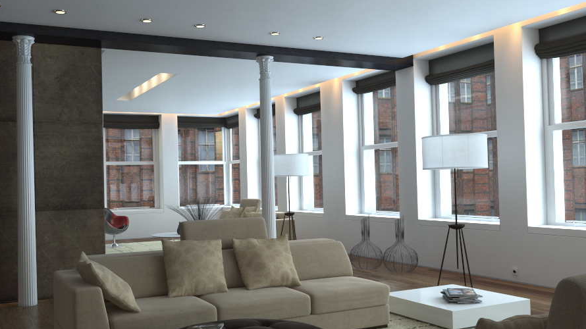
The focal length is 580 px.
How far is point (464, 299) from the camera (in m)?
5.083
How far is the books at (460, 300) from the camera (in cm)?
509.2
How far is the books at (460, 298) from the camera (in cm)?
509.3
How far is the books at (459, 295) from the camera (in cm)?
509.3
